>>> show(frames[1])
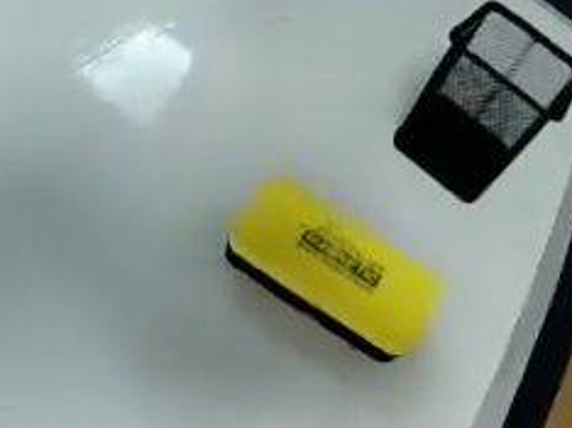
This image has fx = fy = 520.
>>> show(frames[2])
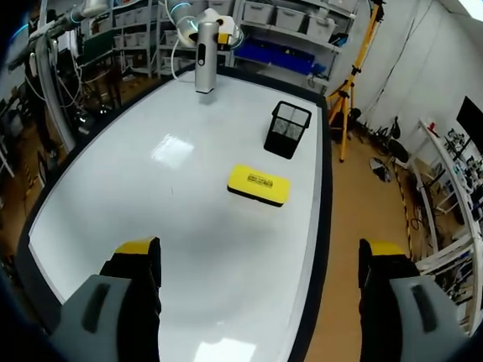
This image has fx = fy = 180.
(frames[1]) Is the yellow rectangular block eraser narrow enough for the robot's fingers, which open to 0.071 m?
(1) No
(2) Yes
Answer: 2
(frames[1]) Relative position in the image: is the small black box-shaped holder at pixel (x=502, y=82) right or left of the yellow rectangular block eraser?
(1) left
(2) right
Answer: 2
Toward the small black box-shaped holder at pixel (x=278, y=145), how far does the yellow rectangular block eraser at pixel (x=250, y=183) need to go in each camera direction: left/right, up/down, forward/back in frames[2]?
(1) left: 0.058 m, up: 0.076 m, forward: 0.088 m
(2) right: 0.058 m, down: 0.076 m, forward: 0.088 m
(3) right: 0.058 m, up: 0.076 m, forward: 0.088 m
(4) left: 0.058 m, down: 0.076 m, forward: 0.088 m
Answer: 3
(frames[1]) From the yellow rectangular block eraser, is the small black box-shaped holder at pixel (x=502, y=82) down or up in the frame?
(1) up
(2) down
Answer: 1
